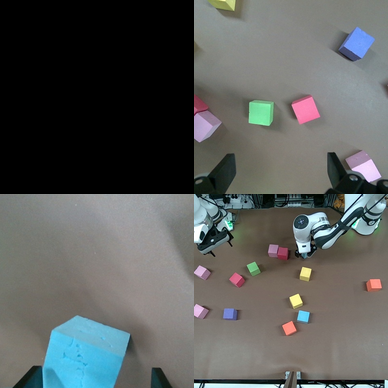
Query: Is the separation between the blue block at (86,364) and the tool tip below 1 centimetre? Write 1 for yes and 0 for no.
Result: 0
